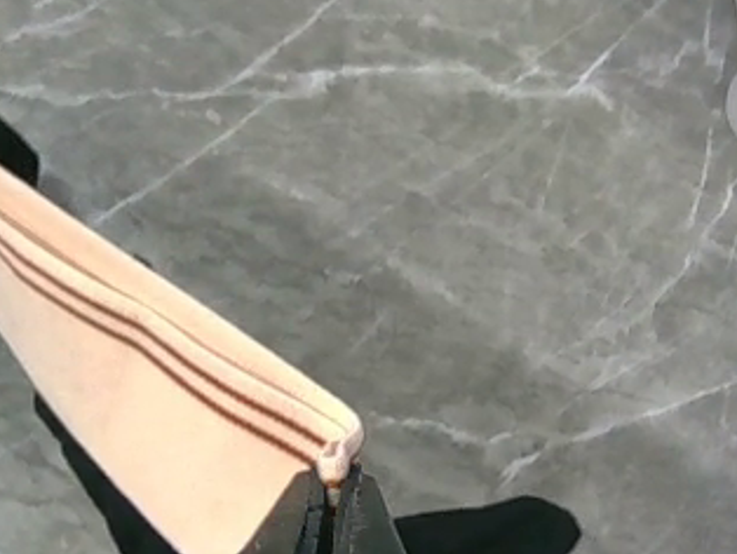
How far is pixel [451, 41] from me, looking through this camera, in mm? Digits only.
490
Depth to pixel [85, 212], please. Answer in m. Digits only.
0.455
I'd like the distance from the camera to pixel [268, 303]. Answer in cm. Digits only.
44.7
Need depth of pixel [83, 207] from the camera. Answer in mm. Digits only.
456
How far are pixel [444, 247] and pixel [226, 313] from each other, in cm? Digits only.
11.1
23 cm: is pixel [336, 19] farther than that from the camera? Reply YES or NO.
YES.
